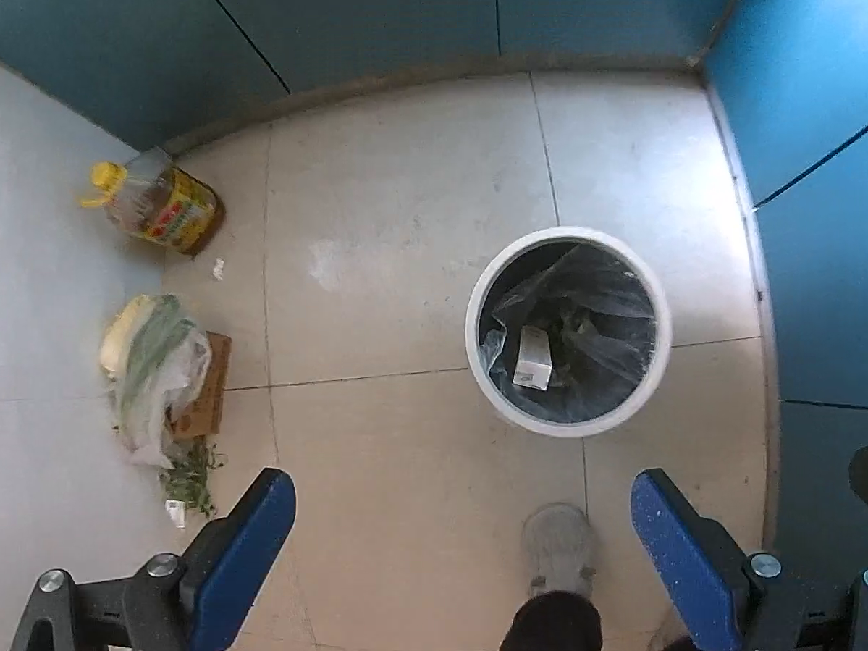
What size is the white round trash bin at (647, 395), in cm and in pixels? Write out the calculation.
True span ≈ 24.6 cm
Opposite edges: (568, 227), (568, 438)
Span in pixels = 438 - 227 = 211 px
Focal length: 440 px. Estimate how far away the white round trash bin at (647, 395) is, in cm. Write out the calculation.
Depth = focal length · true span / span in pixels = 440 · 24.6 / 211 = 51.3 cm
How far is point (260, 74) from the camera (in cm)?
64.6
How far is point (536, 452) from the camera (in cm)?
74.1
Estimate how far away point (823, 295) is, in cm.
46.7
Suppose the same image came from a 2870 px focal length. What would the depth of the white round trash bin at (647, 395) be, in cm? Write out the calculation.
Depth = focal length · true span / span in pixels = 2870 · 24.6 / 211 = 334.6 cm
